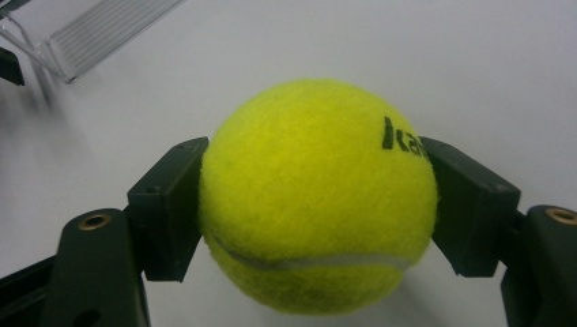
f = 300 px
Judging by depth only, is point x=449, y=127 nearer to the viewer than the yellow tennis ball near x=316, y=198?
No.
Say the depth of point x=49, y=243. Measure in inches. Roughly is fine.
8
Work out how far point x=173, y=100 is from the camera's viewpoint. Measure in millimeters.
232
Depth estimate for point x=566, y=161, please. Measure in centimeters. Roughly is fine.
14
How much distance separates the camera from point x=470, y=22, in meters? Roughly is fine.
0.19
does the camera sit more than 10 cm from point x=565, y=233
No.
